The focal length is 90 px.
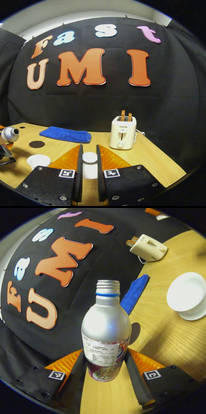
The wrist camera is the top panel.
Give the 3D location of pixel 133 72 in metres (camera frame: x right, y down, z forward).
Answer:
(0.189, -0.204, 0.503)

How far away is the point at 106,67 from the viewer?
0.53 metres

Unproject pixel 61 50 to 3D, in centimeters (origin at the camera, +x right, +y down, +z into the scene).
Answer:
(-30.8, -48.2, 56.9)

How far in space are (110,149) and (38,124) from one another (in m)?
0.65

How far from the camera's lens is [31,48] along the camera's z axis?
620 millimetres

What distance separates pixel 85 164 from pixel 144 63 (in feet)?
2.00

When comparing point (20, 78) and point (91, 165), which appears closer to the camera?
point (91, 165)

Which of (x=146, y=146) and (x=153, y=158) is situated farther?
(x=146, y=146)

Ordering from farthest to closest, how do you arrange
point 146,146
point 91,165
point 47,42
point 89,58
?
point 47,42, point 89,58, point 146,146, point 91,165

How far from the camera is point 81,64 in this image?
54.7 centimetres

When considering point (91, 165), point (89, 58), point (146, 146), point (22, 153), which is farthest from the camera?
point (89, 58)

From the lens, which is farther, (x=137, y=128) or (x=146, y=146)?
(x=137, y=128)

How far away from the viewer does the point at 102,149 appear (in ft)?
0.42

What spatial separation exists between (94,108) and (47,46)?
0.81 metres

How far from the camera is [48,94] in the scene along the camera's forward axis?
23.81 inches

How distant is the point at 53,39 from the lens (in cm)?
58.8

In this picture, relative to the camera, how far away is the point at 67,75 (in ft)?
1.87

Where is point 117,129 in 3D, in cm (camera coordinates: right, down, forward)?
(6.5, 13.1, 38.1)

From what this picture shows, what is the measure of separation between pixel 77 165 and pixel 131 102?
1.674ft

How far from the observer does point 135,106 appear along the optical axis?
54.2 centimetres

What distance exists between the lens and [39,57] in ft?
1.97

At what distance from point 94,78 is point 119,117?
0.30 metres

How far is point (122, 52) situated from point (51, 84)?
57.3cm
